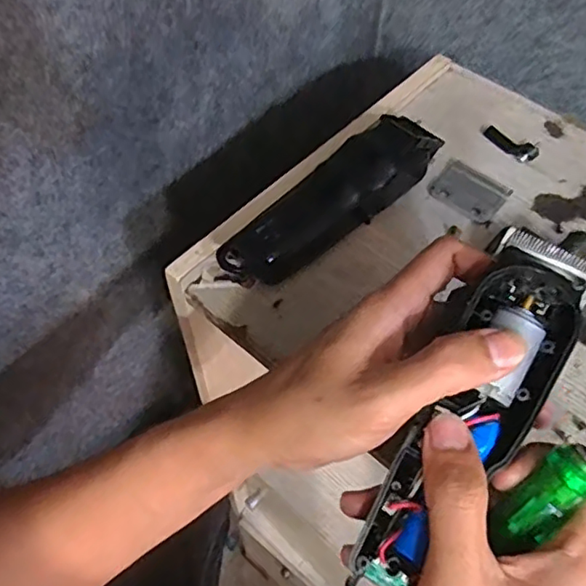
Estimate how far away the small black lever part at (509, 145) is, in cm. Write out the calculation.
Edges: (482, 131), (537, 156)
Real size: about 4.5 cm
Size in the image = sqrt((537 - 482)^2 + (156 - 131)^2) = 60 px
Focal length: about 580 px
Depth = focal length * real size / size in the image = 580 * 4.5 / 60 = 43.5 cm
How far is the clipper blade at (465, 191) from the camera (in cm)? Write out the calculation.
Edges: (438, 174), (498, 210)
Real size: about 4.9 cm
Size in the image = sqrt((498 - 438)^2 + (210 - 174)^2) = 70 px
Depth = focal length * real size / size in the image = 580 * 4.9 / 70 = 40.6 cm
